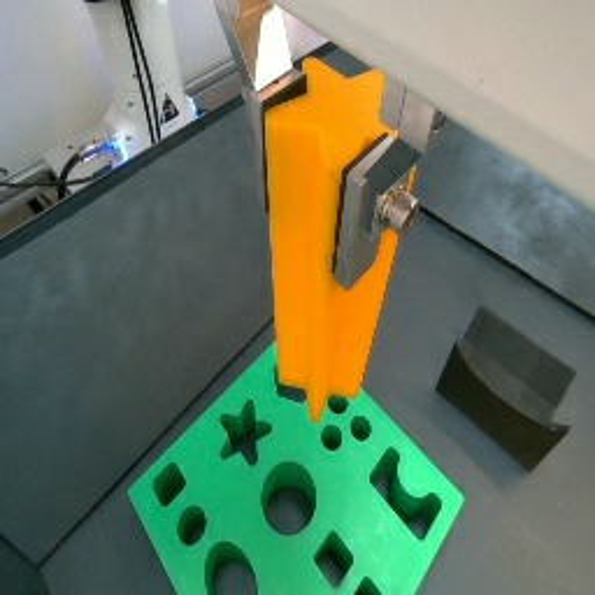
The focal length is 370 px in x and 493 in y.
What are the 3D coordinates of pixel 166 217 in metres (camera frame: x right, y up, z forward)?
(-0.149, 0.074, 0.434)

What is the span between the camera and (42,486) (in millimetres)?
361

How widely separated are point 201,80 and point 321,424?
82.2 cm

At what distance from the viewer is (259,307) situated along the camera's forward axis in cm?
49.8

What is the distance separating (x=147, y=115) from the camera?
0.545 meters

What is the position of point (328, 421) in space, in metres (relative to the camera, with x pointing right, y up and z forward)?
(0.040, -0.096, 0.383)

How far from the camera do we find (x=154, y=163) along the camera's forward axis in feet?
1.407

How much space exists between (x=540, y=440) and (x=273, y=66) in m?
0.403

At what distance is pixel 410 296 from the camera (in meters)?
0.537

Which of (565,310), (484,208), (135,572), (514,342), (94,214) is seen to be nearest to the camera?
(135,572)

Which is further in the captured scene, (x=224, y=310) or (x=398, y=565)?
(x=224, y=310)

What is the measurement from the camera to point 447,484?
1.146 feet

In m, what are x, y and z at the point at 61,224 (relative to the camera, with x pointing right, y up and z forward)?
(-0.237, 0.059, 0.374)

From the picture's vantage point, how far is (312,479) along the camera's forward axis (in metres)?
0.353

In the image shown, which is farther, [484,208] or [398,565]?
[484,208]

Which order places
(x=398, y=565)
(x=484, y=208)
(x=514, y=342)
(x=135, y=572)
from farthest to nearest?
(x=484, y=208) > (x=514, y=342) > (x=135, y=572) > (x=398, y=565)

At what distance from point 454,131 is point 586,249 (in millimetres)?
237

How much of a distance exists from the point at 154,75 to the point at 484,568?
0.635 metres

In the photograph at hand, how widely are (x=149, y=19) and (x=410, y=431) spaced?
54.5 cm

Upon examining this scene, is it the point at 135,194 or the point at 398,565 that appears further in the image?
the point at 135,194

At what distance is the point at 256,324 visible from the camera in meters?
0.496

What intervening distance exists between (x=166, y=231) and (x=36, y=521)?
26.1 centimetres

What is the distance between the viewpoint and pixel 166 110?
582mm
